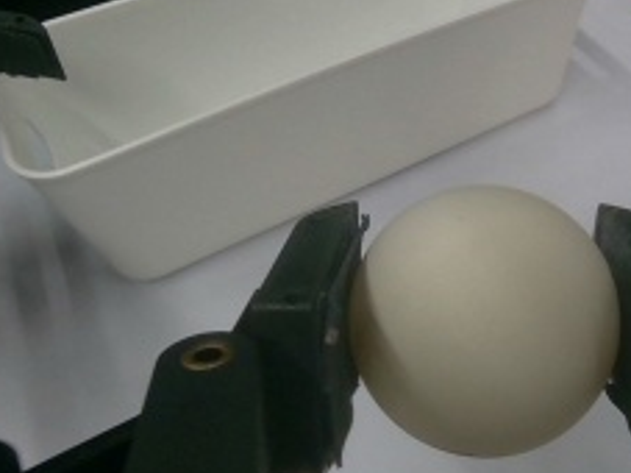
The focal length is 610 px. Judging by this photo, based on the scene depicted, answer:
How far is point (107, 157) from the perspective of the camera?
0.240m

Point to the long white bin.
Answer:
[287,70]

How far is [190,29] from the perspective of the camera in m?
0.319

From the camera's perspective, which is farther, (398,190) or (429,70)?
(398,190)

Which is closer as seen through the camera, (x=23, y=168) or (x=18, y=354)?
(x=23, y=168)

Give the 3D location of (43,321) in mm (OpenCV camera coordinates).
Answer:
(-131, 41, 322)

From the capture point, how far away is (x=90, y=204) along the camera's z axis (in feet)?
0.840

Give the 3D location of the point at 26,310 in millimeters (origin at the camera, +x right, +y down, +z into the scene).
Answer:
(-141, 36, 328)

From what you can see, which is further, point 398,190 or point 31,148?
point 398,190

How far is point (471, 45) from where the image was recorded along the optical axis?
0.273 meters

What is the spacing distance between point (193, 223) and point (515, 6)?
17.9 cm

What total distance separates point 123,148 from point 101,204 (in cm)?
2.9

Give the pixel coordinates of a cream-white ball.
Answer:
(482, 313)

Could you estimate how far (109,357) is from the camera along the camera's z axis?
0.303 metres

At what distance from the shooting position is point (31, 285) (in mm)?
336

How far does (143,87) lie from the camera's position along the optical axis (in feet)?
1.095

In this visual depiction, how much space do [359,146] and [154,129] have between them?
0.126m

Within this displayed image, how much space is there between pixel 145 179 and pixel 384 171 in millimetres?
124

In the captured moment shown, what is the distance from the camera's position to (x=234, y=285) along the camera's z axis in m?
0.313
